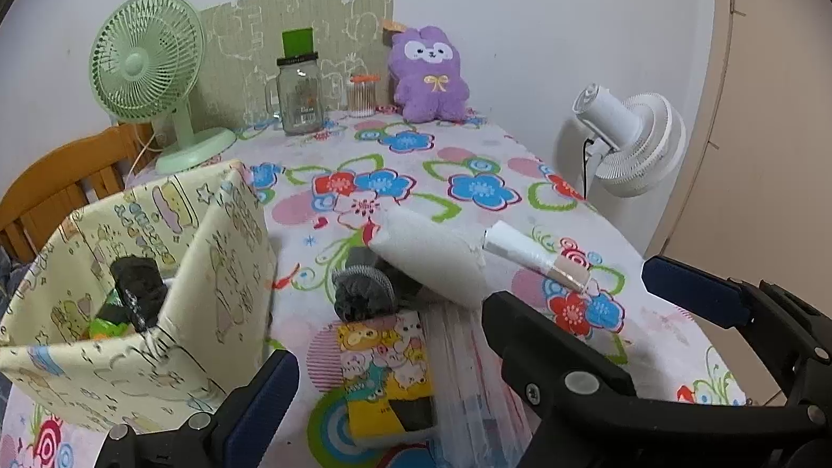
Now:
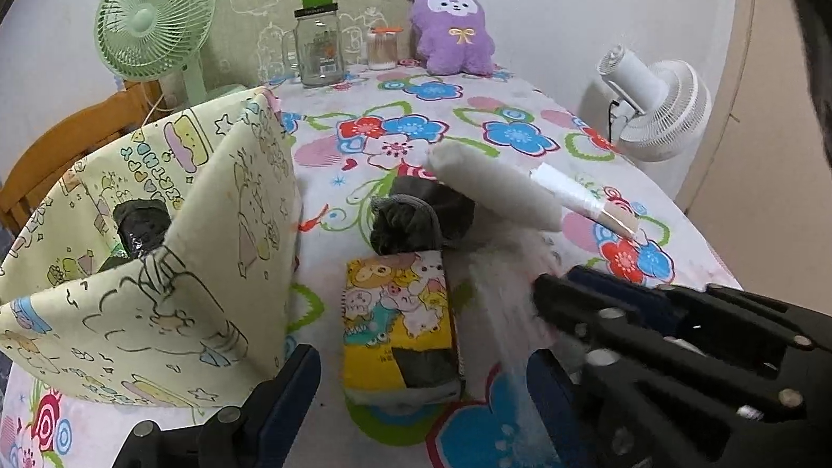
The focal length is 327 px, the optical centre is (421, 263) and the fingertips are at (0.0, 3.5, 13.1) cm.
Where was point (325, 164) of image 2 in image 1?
[300, 221]
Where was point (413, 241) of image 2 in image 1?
[372, 306]
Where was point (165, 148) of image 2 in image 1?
[154, 210]
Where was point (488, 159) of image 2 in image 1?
[427, 231]
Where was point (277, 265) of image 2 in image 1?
[251, 325]
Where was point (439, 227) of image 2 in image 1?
[393, 292]
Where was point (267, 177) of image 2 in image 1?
[240, 250]
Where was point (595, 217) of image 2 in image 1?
[545, 273]
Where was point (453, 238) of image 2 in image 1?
[408, 298]
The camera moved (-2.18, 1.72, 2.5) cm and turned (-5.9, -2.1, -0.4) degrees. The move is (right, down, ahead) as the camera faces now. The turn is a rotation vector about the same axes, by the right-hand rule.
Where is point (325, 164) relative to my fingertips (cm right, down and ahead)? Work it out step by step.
In image 1: (300, 221)
Lens distortion: too large to triangulate
Estimated depth ≈ 27.8 cm
Right of the camera ≈ -8.6 cm
Down from the camera ≈ -9.0 cm
From the fingertips = (right, down, depth) - fingertips = (-8.6, -9.0, 27.8) - (0.0, 3.5, 13.1) = (-8.6, -12.5, 14.7) cm
Between the fingers? no
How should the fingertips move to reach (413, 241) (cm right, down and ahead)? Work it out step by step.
In image 1: (372, 306)
Lens distortion: small
Without the rotation = (372, 306) rotated by (5.9, 2.1, 0.4) degrees = (384, 272)
Shift in y = 272 - 241 = 31 px
Pixels from centre = 272 - 263 = 9 px
Depth = (focal length · move down - pixels from centre · move ahead) / shift = (327 · 1.72 - 9 · 2.5) / 31 = (562.44 - 22.5) / 31 = 539.94 / 31 = 17.4 cm
Right of the camera = (x - centre x) · depth / focal length = (413 - 421) · 17.4 / 327 = -0.4 cm
Down from the camera = (y - centre y) · depth / focal length = (241 - 263) · 17.4 / 327 = -1.2 cm
From the fingertips = (right, down, depth) - fingertips = (-0.4, -1.2, 17.4) - (0.0, 3.5, 13.1) = (-0.4, -4.7, 4.3) cm
Between the fingers? no
